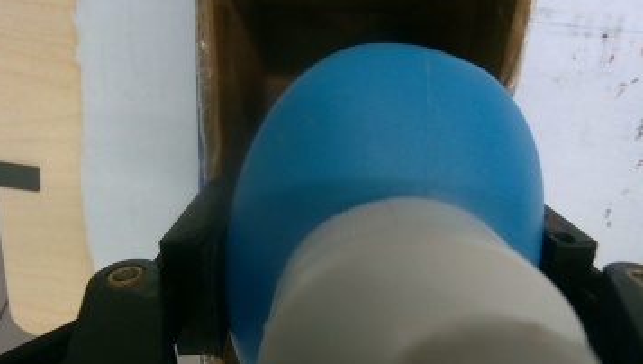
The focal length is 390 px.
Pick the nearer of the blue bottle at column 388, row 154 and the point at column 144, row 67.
The blue bottle at column 388, row 154, it seems.
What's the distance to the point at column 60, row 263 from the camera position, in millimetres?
Estimated at 317mm.
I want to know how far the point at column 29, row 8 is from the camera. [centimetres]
Roughly 26cm from the viewpoint.
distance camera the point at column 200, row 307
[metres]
0.09m or so.
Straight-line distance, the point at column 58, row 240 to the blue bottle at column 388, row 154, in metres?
~0.33m
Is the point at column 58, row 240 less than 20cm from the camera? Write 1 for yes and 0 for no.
0
